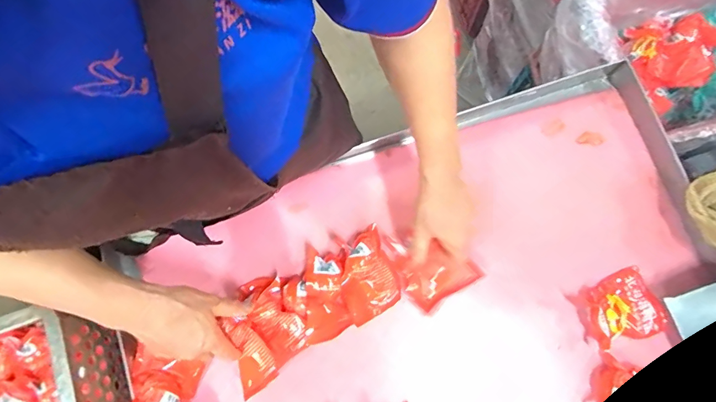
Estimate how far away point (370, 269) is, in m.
0.554
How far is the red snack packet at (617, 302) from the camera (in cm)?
55.9
